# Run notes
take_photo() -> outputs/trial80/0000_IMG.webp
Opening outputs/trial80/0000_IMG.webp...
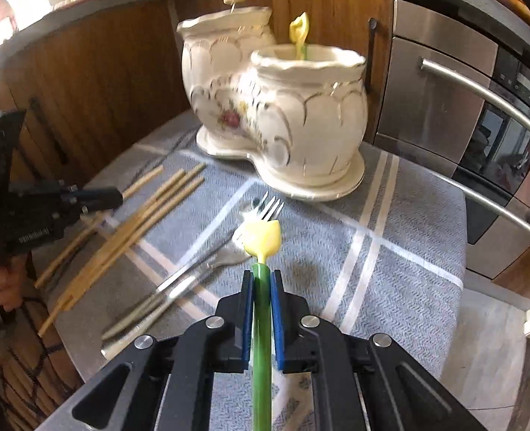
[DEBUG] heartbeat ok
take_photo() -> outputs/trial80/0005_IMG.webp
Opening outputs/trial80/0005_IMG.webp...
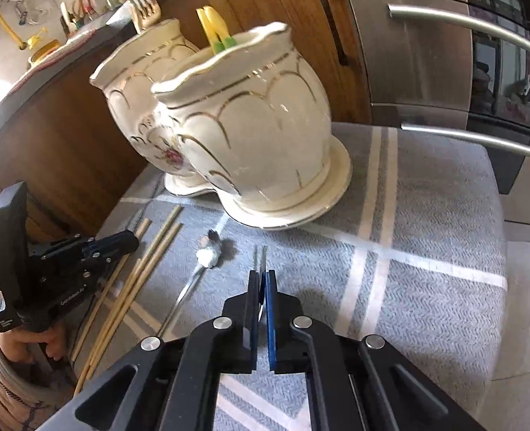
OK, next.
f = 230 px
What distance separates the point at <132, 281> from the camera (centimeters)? The depth of the point at <132, 281> is 18.4 cm.
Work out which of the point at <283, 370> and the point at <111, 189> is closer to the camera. In the depth comparison of the point at <283, 370> and the point at <111, 189>, the closer one is the point at <283, 370>.
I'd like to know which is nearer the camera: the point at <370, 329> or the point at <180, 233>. Comparing the point at <370, 329> and the point at <180, 233>, the smaller distance from the camera belongs to the point at <370, 329>.
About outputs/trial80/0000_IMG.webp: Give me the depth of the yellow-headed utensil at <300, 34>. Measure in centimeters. The range from the camera to the yellow-headed utensil at <300, 34> is 14.3 cm.
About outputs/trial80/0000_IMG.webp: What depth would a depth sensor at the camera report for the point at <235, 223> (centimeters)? The z-distance from the camera to the point at <235, 223> is 18.9 cm.
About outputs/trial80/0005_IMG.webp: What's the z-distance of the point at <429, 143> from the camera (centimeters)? Along the camera's viewing axis, the point at <429, 143> is 15.5 cm out.
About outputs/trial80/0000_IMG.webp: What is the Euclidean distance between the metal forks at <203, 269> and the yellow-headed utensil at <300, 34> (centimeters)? A straight line from the metal forks at <203, 269> to the yellow-headed utensil at <300, 34> would be 20.4 cm long.
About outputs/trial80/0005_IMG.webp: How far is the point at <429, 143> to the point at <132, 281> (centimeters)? The estimated distance from the point at <132, 281> to the point at <429, 143> is 29.6 cm.
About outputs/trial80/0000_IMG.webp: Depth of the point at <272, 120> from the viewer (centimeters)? Relative to the camera, the point at <272, 120> sits at a depth of 13.7 cm.
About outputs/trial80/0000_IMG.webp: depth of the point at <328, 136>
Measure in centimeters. From the lens, the point at <328, 136> is about 13.7 cm away.
